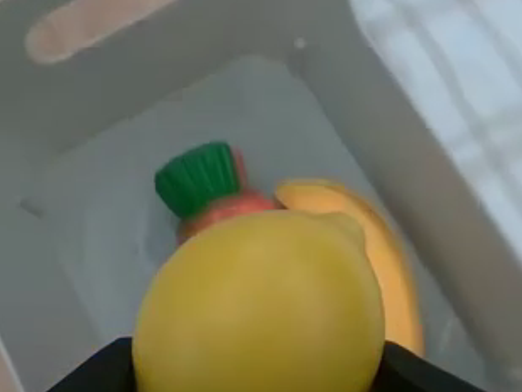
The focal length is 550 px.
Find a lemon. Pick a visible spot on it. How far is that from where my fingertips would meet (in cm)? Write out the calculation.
Where the fingertips would meet: pixel (264, 371), depth ≈ 11.0 cm
Lemon: pixel (261, 338), depth ≈ 7.3 cm
Forward = object depth − fingertip depth = 7.3 − 11.0 = -3.7 cm
Right of the fingertips ≈ -0.4 cm
Down from the fingertips ≈ -1.1 cm
Total distance = √(forward² + right² + down²) = √((-3.7)² + (-0.4)² + (-1.1)²) = 3.9 cm
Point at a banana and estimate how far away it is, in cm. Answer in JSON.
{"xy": [304, 195], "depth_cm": 18.9}
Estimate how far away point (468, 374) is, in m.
0.192
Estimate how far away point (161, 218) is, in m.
0.213
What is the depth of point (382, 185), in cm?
20.3
